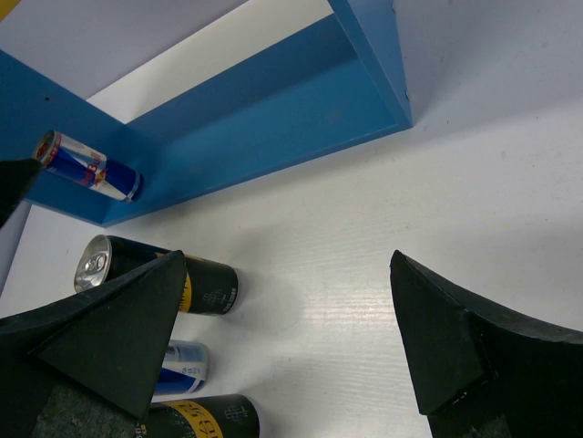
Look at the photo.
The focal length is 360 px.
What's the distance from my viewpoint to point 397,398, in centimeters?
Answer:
27.2 centimeters.
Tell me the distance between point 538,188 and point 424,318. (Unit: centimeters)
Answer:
The distance is about 22.4 centimeters.
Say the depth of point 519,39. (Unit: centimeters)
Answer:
Close to 31.8 centimeters.
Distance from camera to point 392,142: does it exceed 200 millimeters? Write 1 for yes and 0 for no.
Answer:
1
